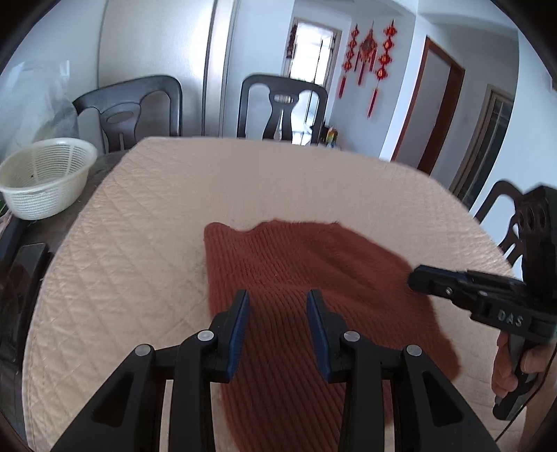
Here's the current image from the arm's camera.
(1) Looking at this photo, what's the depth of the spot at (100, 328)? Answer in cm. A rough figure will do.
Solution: ~12 cm
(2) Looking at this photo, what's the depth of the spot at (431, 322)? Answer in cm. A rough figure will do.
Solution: ~14 cm
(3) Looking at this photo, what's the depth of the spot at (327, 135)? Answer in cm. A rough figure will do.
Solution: ~333 cm
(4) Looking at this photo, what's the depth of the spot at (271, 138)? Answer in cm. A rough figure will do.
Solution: ~98 cm
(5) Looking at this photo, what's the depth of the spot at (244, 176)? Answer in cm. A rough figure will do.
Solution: ~33 cm
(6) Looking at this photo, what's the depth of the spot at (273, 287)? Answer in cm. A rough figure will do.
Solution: ~15 cm
